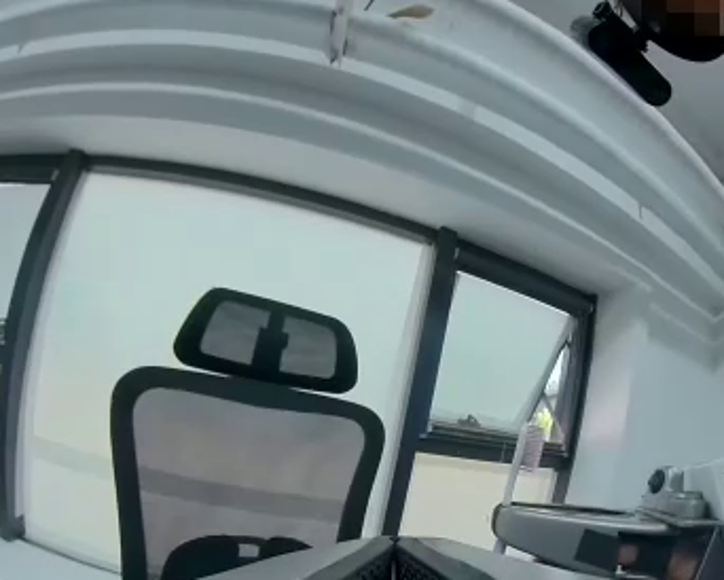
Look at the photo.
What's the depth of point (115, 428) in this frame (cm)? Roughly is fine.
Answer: Approximately 44 cm
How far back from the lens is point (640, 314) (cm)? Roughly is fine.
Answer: Approximately 126 cm
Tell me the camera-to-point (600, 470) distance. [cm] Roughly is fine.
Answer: Approximately 109 cm
